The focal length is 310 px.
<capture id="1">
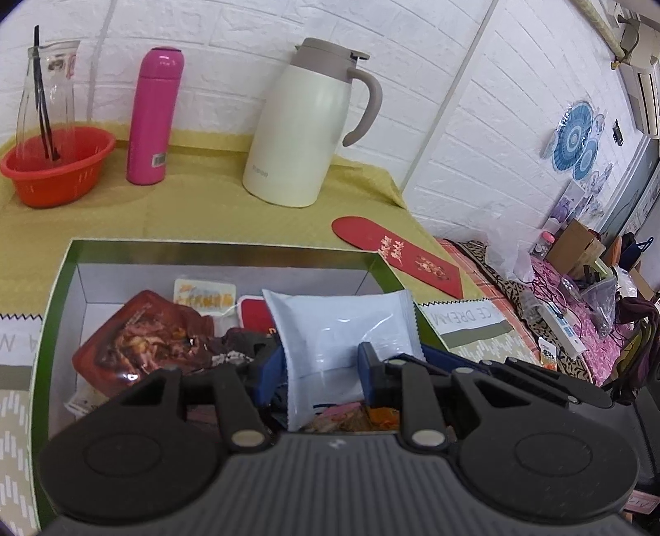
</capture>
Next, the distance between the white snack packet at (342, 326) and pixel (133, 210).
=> About 31.9 cm
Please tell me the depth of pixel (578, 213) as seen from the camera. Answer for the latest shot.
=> About 122.5 cm
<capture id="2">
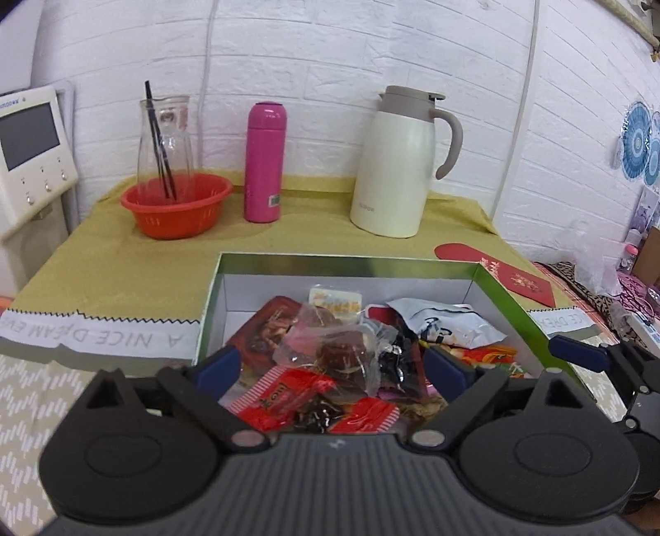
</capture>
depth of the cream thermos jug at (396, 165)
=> About 46.6 cm
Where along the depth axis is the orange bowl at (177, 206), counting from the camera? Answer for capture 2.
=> About 36.0 cm
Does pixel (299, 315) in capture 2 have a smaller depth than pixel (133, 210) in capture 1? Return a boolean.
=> True
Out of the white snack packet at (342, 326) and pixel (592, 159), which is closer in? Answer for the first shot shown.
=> The white snack packet at (342, 326)
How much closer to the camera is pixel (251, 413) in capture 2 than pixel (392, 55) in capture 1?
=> 29.5 cm
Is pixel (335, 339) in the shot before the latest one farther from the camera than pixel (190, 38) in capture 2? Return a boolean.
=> False
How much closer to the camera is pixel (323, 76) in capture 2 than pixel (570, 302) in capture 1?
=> 44.5 cm
